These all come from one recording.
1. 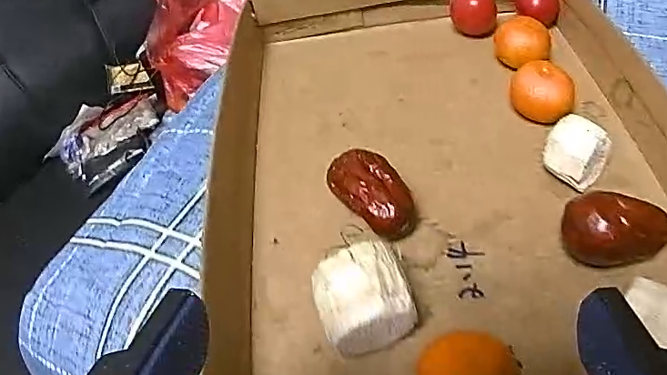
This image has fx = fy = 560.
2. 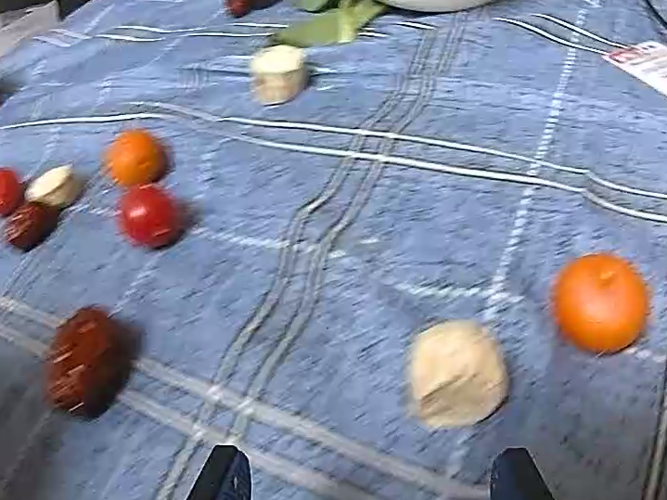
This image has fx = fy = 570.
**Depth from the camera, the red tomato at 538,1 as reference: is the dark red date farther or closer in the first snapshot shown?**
closer

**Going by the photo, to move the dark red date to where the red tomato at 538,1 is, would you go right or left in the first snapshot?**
right

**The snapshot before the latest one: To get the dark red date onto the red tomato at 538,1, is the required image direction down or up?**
up

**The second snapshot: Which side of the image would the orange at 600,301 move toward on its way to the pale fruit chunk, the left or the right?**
left

